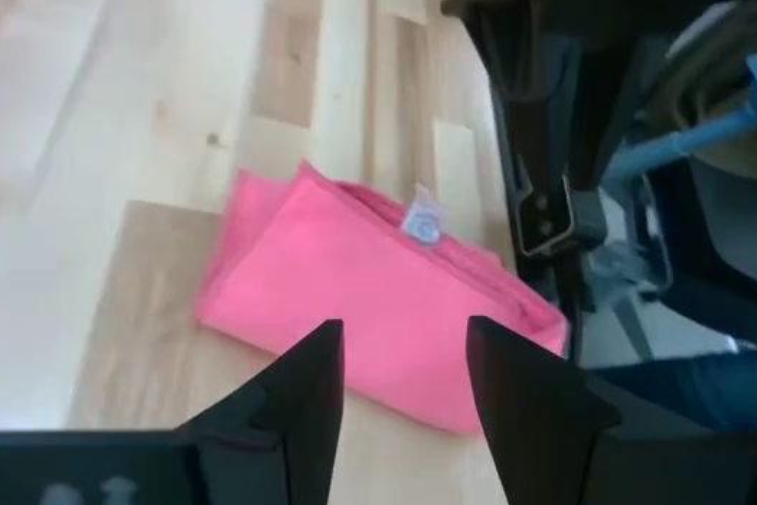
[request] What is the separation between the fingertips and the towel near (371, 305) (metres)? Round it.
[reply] Approx. 0.11 m.
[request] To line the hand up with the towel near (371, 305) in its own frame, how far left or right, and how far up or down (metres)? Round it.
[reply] Left 0.01 m, down 0.04 m.
